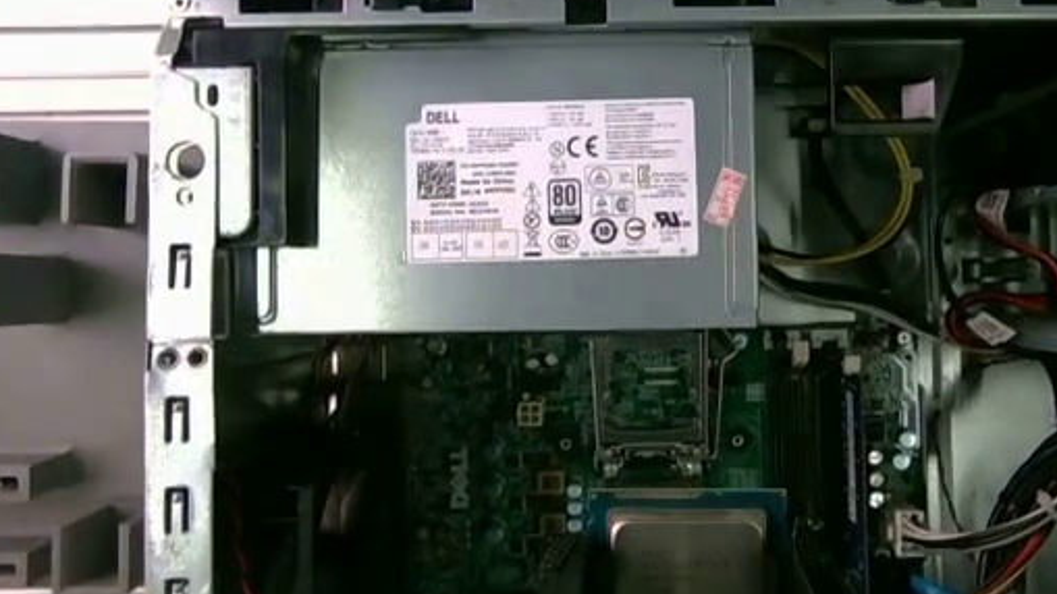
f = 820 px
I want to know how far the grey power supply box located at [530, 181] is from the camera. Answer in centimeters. It's 22 cm away.
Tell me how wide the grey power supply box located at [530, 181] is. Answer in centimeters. It measures about 8 cm.
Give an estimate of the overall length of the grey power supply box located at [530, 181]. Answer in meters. About 0.12 m, I think.
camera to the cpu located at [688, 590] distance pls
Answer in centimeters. The camera is 15 cm from the cpu located at [688, 590].
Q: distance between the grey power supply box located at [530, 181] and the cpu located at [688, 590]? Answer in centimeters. Roughly 11 cm.
